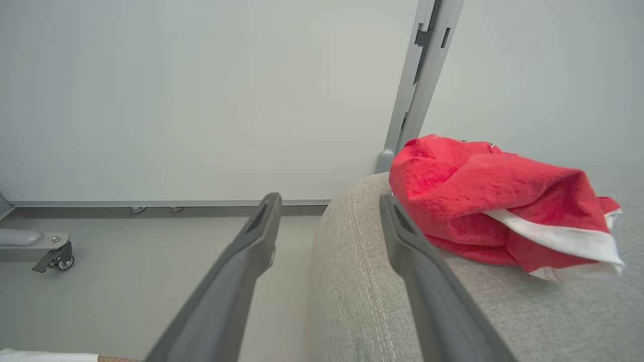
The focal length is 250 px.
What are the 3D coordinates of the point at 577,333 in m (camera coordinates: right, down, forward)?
(0.167, 0.100, 0.149)

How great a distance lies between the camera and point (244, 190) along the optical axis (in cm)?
62.4

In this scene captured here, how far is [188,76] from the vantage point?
456 mm

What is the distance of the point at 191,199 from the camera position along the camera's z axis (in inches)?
24.62

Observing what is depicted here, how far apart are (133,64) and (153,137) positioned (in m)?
0.147

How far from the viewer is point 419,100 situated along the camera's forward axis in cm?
53.5

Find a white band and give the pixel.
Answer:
(557, 236)

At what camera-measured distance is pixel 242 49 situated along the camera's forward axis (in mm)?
442

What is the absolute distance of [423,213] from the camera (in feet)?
0.600

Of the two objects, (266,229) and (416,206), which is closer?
(266,229)

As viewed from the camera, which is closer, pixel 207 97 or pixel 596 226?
pixel 596 226

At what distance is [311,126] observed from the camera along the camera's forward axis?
54.3cm

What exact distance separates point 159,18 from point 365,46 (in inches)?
14.24

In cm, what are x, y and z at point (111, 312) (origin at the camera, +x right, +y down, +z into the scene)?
(-41.4, 26.2, 46.3)

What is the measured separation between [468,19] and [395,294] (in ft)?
1.689

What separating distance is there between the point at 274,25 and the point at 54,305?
697 mm

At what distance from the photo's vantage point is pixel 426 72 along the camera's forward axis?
0.503 metres

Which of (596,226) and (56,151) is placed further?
(56,151)

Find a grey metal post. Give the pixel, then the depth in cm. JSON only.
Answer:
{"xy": [417, 75], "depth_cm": 50.8}
